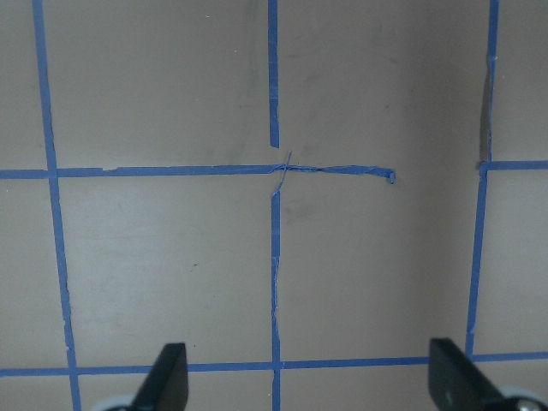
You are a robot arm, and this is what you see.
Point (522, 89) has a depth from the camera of 0.436 m.
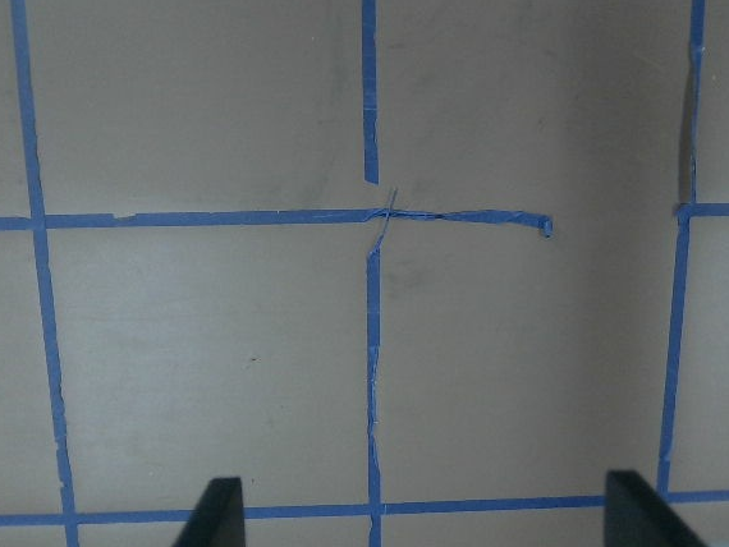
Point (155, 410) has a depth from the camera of 0.467 m.
